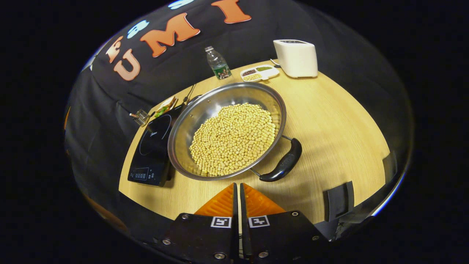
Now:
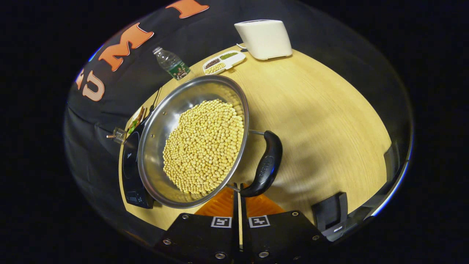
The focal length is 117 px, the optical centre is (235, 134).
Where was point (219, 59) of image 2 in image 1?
[255, 70]
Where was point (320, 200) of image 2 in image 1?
[329, 187]
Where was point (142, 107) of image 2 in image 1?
[173, 97]
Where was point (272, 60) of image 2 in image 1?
[301, 78]
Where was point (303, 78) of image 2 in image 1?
[324, 97]
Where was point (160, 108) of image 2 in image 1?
[206, 96]
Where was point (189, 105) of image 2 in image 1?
[232, 102]
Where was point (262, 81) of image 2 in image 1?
[292, 95]
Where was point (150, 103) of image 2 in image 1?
[183, 95]
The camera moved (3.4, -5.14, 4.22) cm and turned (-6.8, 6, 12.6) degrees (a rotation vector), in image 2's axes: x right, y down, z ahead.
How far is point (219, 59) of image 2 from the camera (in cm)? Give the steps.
Match in image 1: (255, 70)
Lens distortion: too large to triangulate
Depth ≈ 36.8 cm
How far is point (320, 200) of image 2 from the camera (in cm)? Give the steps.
Match in image 1: (329, 187)
Lens distortion: too large to triangulate
Depth ≈ 10.7 cm
